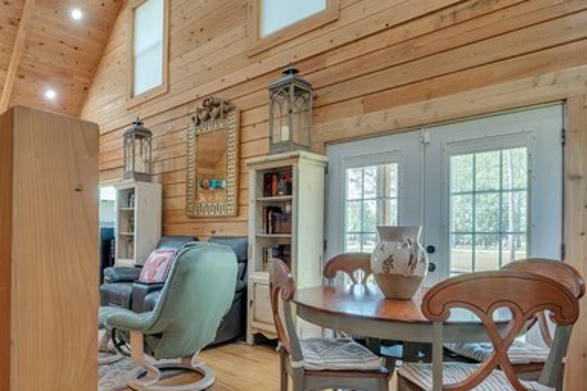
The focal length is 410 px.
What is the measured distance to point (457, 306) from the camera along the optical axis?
5.07ft

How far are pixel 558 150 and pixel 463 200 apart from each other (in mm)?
587

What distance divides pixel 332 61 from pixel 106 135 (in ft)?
13.8

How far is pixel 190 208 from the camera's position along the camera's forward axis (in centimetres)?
490

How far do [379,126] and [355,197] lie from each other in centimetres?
62

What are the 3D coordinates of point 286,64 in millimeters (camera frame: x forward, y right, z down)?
(4223, -113, -1261)

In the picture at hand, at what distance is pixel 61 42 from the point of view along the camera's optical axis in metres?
6.14

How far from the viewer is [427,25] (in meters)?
3.44

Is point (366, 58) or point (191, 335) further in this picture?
point (366, 58)

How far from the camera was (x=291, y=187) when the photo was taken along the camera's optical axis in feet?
12.7

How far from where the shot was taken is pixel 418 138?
11.1 feet

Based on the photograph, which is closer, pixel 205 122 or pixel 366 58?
pixel 366 58

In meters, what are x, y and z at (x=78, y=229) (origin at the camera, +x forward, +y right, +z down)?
(0.63, -0.36, 0.06)

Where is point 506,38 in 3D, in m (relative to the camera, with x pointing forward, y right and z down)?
(3.12, 1.35, -1.00)

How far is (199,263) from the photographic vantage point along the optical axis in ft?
7.85

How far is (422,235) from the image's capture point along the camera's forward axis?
10.8 ft

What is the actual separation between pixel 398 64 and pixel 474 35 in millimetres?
528

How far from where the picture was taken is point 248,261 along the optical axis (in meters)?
3.97

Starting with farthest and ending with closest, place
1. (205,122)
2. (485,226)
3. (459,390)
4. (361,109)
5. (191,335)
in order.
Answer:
(205,122) > (361,109) > (485,226) > (191,335) > (459,390)

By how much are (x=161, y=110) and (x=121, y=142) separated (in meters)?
1.21

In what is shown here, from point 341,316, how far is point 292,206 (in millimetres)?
1889

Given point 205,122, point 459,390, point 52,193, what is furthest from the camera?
point 205,122

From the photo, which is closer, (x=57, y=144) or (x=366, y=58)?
(x=57, y=144)
